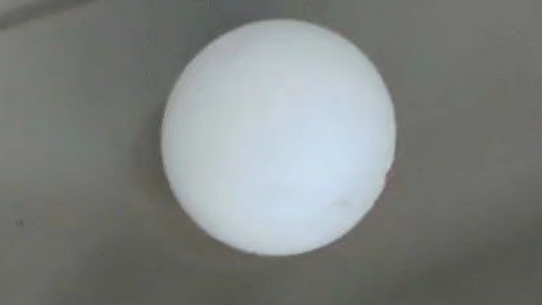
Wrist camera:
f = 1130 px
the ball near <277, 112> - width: 3.9 centimetres
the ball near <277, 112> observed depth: 18.0 centimetres
